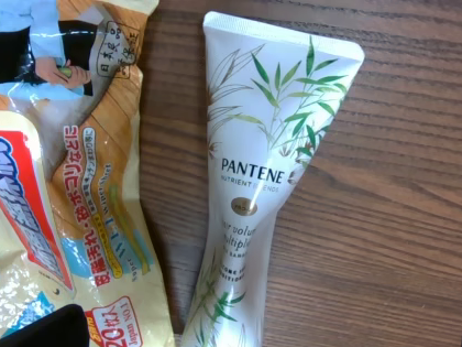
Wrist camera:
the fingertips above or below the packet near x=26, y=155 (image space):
below
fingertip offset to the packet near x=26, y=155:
left: 3.9 in; up: 1.0 in; forward: 2.6 in
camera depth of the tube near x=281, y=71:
6.5 in
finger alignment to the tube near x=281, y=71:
right: 0.2 in; up: 2.1 in
